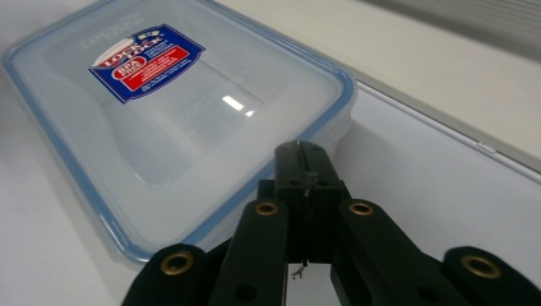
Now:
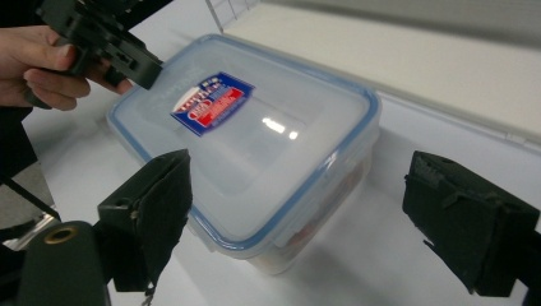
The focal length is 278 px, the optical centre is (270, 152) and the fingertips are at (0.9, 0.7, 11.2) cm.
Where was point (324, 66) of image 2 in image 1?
[295, 40]
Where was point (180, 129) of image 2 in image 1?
[99, 91]
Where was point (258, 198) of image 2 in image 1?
[192, 191]
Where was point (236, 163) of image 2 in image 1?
[166, 144]
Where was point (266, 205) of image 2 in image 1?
[202, 201]
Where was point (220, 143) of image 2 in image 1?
[148, 115]
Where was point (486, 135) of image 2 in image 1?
[458, 140]
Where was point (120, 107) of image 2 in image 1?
[22, 52]
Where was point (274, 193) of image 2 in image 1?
[216, 185]
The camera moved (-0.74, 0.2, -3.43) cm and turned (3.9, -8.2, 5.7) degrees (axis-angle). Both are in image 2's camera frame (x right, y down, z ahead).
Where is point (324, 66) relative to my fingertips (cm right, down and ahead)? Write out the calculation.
Match in image 1: (295, 40)
Lens distortion: small
Without the rotation = (295, 40) rotated by (-3.9, 8.2, -5.7) degrees = (324, 56)
Shift in y = 56 - 66 = -10 px
Pixels from centre = 56 - 152 = -96 px
Depth = (focal length * move down - pixels from centre * move ahead) / shift = (278 * 0.2 - (-96) * (-3.43)) / (-10) = (55.6 - 329.28) / (-10) = -273.68 / (-10) = 27.4 cm
Right of the camera = (x - centre x) * depth / focal length = (324 - 270) * 27.4 / 278 = 5.3 cm
Down from the camera = (y - centre y) * depth / focal length = (66 - 152) * 27.4 / 278 = -8.5 cm
Offset = (right, down, depth) - fingertips = (5.3, -8.5, 27.4) - (0.9, 0.7, 11.2) = (4.4, -9.2, 16.2) cm
Between the fingers? no
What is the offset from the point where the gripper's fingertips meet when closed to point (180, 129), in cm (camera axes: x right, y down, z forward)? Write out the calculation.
Match in image 1: (99, 91)
Lens distortion: small
Without the rotation = (99, 91) rotated by (-3.9, 8.2, -5.7) degrees = (147, 128)
Shift in x = 147 - 180 = -33 px
Pixels from centre = 147 - 270 = -123 px
Depth = (focal length * move right - pixels from centre * move ahead) / shift = (278 * (-0.74) - (-123) * (-3.43)) / (-33) = (-205.72 - 421.89) / (-33) = -627.61 / (-33) = 19.0 cm
Right of the camera = (x - centre x) * depth / focal length = (180 - 270) * 19.0 / 278 = -6.2 cm
Down from the camera = (y - centre y) * depth / focal length = (129 - 152) * 19.0 / 278 = -1.6 cm
Offset = (right, down, depth) - fingertips = (-6.2, -1.6, 19.0) - (0.9, 0.7, 11.2) = (-7.1, -2.3, 7.8) cm
Between the fingers? no
